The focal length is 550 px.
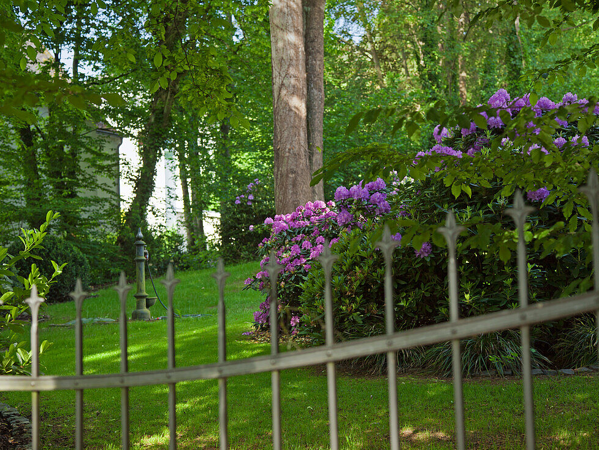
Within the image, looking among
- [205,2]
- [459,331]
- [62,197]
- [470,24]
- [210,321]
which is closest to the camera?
[459,331]

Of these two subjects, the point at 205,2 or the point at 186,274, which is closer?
the point at 205,2

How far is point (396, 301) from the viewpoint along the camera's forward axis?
553 centimetres

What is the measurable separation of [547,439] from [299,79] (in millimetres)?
6448

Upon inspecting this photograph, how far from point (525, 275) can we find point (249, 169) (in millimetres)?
21567

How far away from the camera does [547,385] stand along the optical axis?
457 cm

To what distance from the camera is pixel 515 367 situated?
5.09m

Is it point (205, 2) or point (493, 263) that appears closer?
point (493, 263)

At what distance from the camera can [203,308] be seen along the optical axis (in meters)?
11.1

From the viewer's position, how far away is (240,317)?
9.16m

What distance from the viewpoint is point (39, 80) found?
2.12 metres

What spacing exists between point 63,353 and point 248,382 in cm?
337

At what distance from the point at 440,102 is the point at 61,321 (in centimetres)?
980

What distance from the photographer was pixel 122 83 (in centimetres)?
1747

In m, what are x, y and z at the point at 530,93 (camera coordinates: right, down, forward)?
(1.49, -0.85, 3.58)

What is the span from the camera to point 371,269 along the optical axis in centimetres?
556

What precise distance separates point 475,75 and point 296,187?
18.9 metres

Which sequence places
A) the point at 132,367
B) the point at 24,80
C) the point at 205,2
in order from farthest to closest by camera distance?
the point at 205,2 > the point at 132,367 > the point at 24,80

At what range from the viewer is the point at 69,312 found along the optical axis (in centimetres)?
1147

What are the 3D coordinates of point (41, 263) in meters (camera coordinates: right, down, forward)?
(-6.19, 0.91, 13.04)

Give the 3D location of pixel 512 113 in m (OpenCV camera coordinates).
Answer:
(2.20, -1.15, 5.71)

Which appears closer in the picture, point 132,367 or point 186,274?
point 132,367

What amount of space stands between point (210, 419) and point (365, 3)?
2199 centimetres
